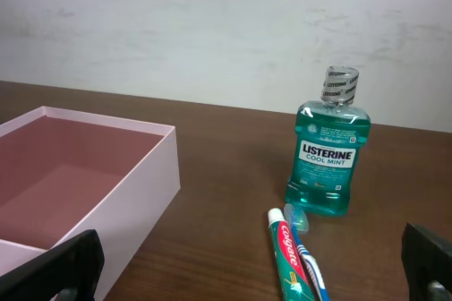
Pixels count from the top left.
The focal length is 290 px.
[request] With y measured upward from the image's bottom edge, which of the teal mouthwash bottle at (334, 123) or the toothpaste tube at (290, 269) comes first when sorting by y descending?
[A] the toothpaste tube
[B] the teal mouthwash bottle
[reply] [B]
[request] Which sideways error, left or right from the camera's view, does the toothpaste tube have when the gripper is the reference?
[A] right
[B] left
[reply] [A]
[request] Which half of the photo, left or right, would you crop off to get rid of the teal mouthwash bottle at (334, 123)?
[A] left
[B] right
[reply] [B]
